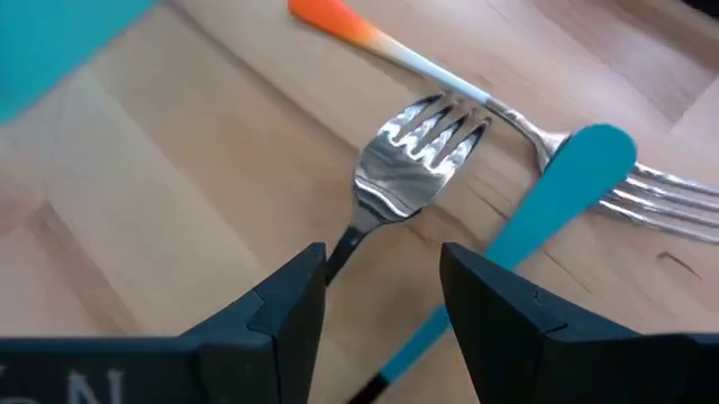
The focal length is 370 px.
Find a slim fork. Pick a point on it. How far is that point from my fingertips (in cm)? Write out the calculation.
Where the fingertips would meet: at (393, 260), depth ~ 10.9 cm
Slim fork: at (408, 166), depth ~ 11.5 cm
Ahead = object depth - fingertip depth = 11.5 - 10.9 = 0.6 cm
Right of the fingertips ~ 0.5 cm
Down from the fingertips ~ -2.8 cm
Distance = sqrt(ahead**2 + right**2 + down**2) = sqrt(0.6**2 + 0.5**2 + (-2.8)**2) = 2.9 cm
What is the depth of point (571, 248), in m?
0.122
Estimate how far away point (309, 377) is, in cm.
8.4
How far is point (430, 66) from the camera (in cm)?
14.7
